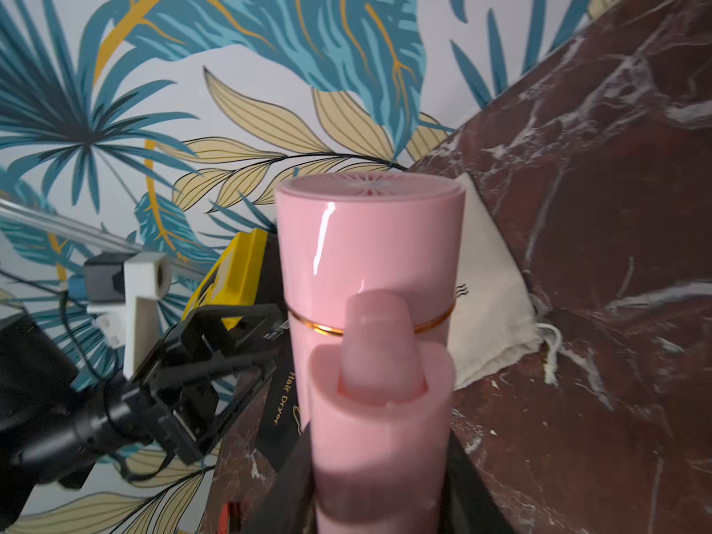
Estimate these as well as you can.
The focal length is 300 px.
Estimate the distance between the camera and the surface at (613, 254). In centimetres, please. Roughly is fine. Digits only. 25
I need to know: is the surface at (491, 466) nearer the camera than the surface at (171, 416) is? no
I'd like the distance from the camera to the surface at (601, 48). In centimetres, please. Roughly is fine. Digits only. 32
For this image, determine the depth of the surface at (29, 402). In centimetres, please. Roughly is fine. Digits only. 24
